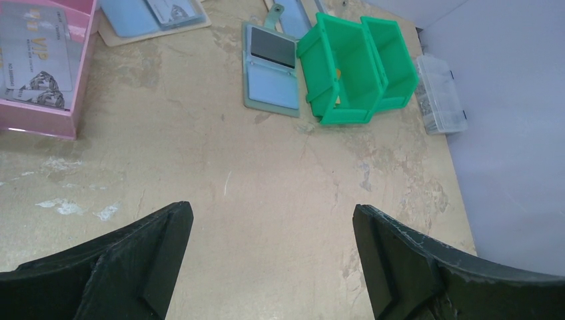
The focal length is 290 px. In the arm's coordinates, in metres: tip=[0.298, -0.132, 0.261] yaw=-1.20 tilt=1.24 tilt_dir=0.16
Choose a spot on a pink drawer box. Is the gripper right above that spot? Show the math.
Pink drawer box: at (28, 118)
Spot straight below the gripper: (172, 239)
Offset right in the picture ~ -0.152 m
Offset up in the picture ~ 0.099 m
Picture right, in the arm's axes = (cos(yaw), sin(yaw)) = (cos(-1.20), sin(-1.20)) = (0.362, -0.932)
Picture up, in the arm's axes = (-sin(yaw), cos(yaw)) = (0.932, 0.362)
Move = offset right * picture right + offset up * picture up = -0.152 * (0.362, -0.932) + 0.099 * (0.932, 0.362) = (0.037, 0.178) m
Goal = tip + move = (0.298, -0.132) + (0.037, 0.178) = (0.335, 0.046) m
Distance to move = sqrt(0.037**2 + 0.178**2) = 0.182 m
Lined up (within 0.02 m)? 0.182 >= 0.02, so no
